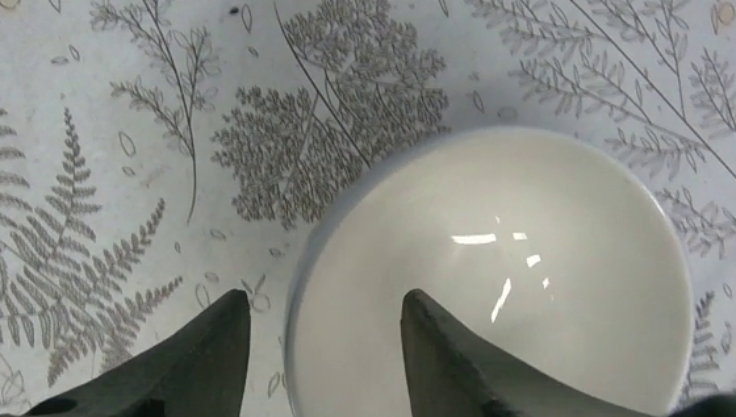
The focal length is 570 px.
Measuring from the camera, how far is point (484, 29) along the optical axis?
0.21 meters

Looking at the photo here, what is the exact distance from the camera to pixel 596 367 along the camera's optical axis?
0.602 feet

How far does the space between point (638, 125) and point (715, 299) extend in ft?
0.27

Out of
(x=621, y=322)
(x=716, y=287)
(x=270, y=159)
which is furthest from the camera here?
(x=716, y=287)

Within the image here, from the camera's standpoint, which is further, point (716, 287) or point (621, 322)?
point (716, 287)

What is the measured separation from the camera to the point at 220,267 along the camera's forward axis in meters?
0.20

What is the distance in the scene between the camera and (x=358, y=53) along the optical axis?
203mm

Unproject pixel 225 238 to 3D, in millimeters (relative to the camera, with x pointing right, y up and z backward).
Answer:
(-51, -11, -200)

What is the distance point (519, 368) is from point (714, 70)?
195mm

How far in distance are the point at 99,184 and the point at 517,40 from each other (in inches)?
6.21

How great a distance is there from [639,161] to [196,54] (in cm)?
17.2

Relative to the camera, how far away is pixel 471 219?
19.1 cm

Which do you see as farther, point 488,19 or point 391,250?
point 488,19

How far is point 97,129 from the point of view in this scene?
7.37 inches

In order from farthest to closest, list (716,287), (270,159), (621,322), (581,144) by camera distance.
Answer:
(716,287) > (270,159) > (621,322) > (581,144)

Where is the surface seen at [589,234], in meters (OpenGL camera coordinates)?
(0.067, -0.008, -0.177)

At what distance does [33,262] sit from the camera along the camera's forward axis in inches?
7.36

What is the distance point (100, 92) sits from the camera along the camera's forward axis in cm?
18.6

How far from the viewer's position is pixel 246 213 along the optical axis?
0.20m

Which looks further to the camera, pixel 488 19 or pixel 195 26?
pixel 488 19

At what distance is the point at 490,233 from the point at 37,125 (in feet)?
0.51

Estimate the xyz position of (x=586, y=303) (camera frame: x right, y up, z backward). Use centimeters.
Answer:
(6.9, -3.0, -18.5)

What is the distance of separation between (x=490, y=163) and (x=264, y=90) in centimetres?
8.3
